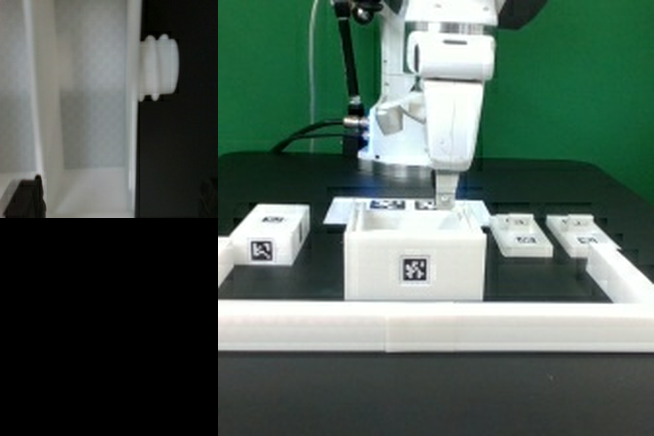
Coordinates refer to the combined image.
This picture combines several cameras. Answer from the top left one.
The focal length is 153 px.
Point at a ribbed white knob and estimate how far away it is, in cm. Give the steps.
Position in the image: (161, 67)
Endpoints: (140, 67), (178, 67)
Size in pixels = 178 − 140 = 38 px
Real size ≈ 2.3 cm
Depth = focal length × real size ÷ size in pixels = 153 × 2.3 ÷ 38 = 9.3 cm
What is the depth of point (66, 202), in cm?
12.6
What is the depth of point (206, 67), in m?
0.133
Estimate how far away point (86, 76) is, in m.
0.134
